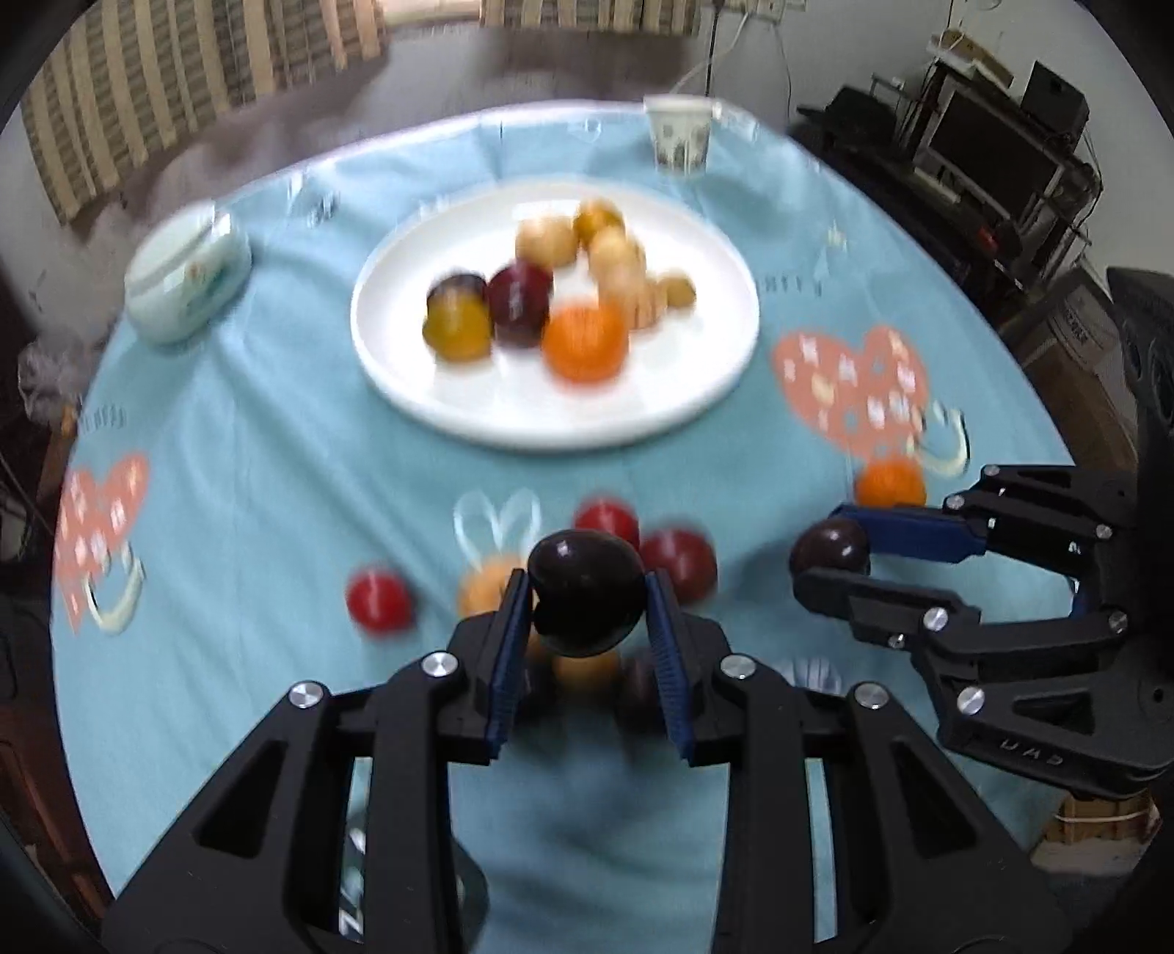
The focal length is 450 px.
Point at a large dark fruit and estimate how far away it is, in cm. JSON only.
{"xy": [585, 574], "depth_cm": 11.0}
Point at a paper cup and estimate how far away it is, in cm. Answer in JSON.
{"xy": [679, 120], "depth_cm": 33.0}
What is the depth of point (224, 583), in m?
0.18
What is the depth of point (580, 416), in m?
0.23
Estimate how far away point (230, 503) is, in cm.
20.3
